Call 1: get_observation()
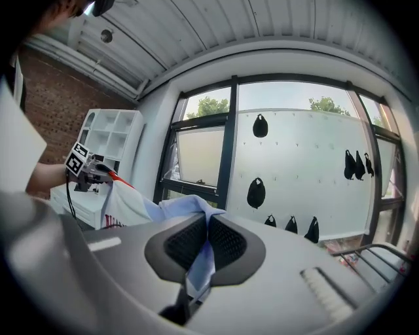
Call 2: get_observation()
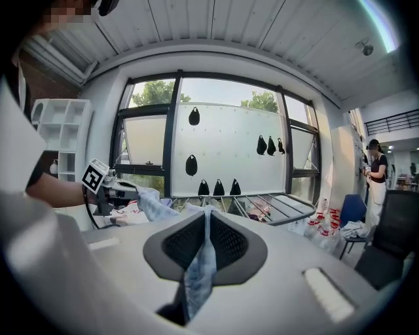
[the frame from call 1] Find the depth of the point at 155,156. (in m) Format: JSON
{"estimate_m": 1.23}
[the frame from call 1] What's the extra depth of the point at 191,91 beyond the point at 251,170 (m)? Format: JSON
{"estimate_m": 0.56}
